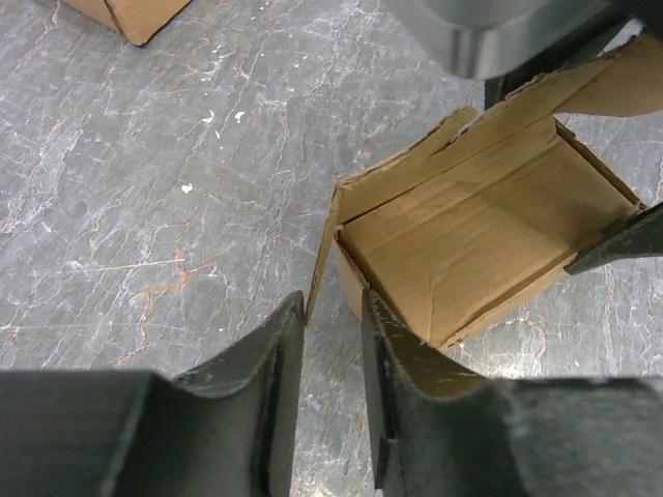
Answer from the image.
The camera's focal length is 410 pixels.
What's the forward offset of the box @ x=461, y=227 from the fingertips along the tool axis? ~0.029 m
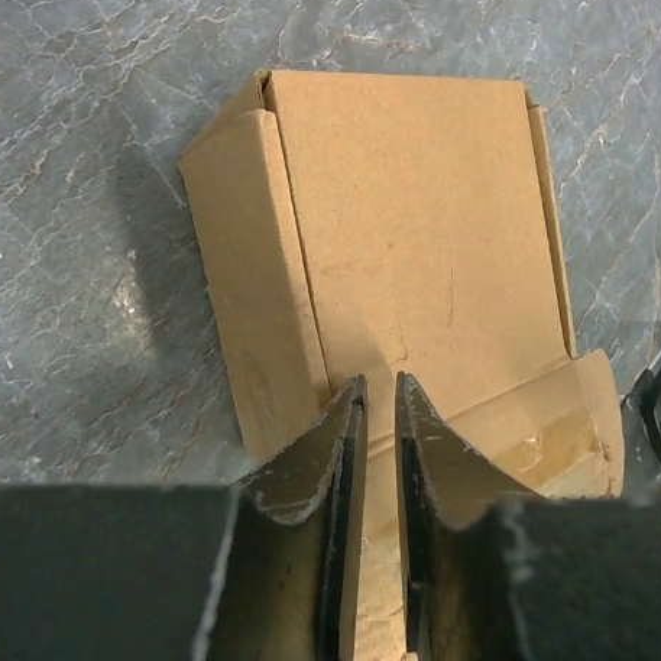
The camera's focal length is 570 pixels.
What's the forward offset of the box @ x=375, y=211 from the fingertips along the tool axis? ~0.040 m
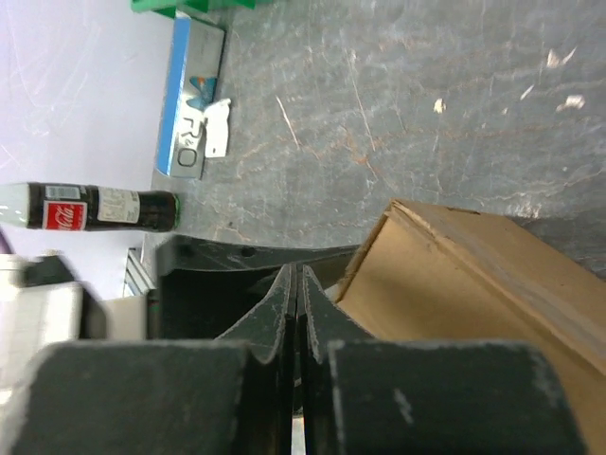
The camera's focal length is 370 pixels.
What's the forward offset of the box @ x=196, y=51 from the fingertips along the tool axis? ~0.358 m
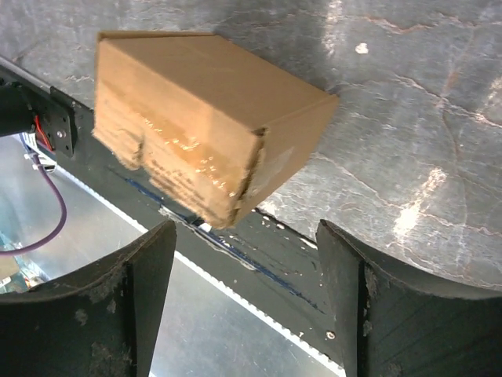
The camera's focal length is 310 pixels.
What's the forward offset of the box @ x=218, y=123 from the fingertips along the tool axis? ~0.030 m
